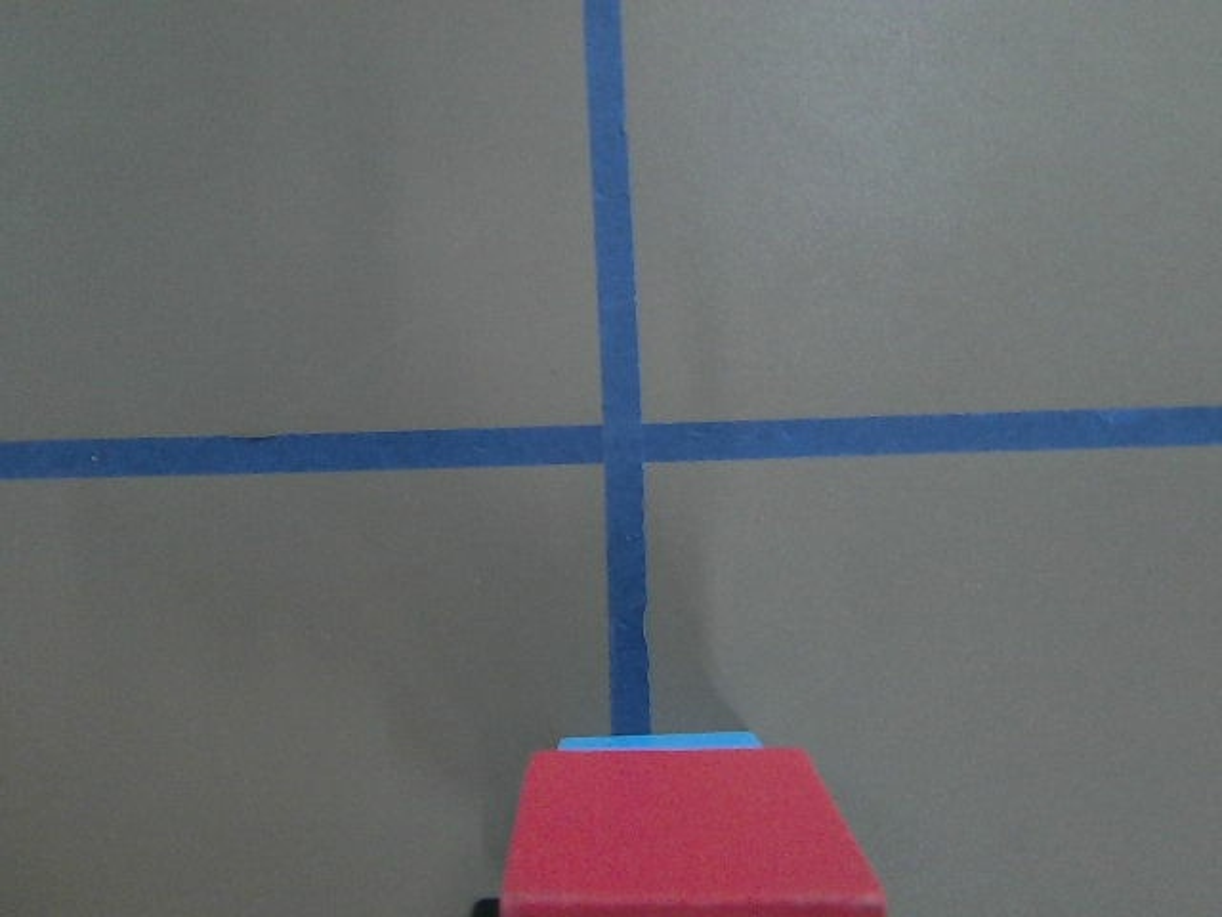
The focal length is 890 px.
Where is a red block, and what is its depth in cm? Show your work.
Pixel: (722, 831)
Opposite edges: (514, 832), (850, 832)
Size in the image = 850 - 514 = 336 px
Real size: about 5.4 cm
Depth = focal length * real size / size in the image = 890 * 5.4 / 336 = 14.3 cm
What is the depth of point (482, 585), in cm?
22.4
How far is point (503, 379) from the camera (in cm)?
22.9
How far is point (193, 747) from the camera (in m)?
0.22
